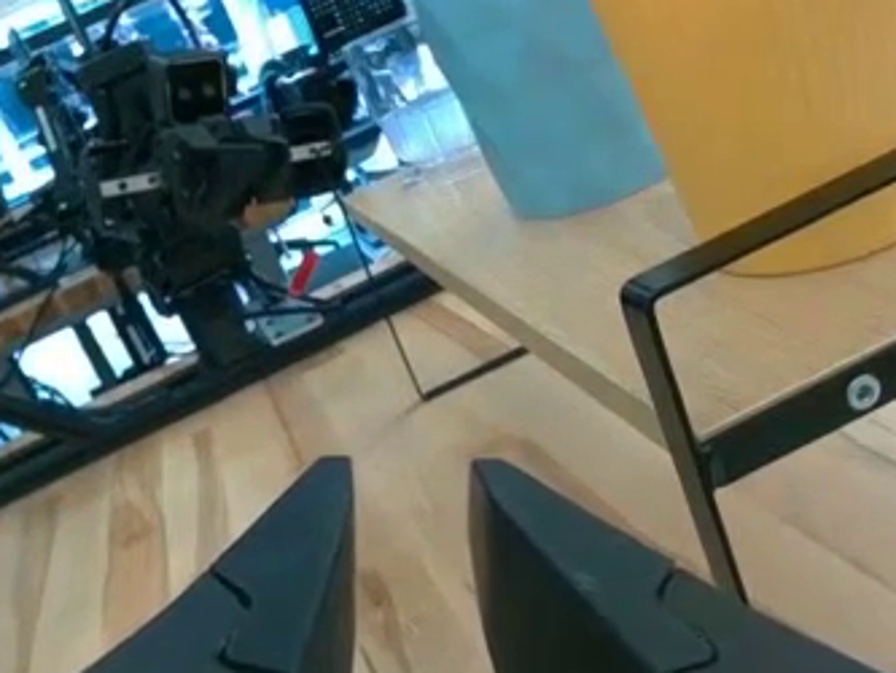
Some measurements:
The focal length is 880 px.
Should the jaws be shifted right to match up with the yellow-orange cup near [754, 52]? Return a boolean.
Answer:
true
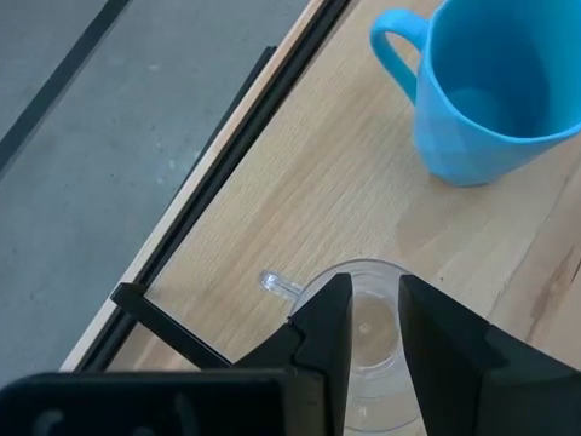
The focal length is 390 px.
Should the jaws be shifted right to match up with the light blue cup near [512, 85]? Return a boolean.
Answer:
true
